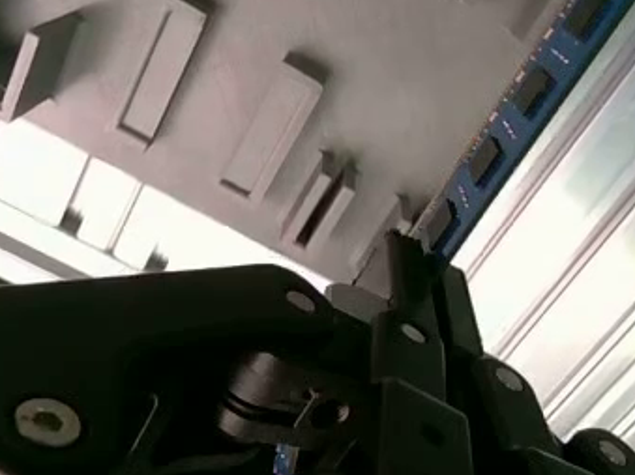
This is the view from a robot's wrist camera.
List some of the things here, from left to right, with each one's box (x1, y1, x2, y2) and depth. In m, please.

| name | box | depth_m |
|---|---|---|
| grey rectangular block | [221, 58, 322, 202] | 0.276 |
| grey rectangular block | [281, 151, 358, 252] | 0.295 |

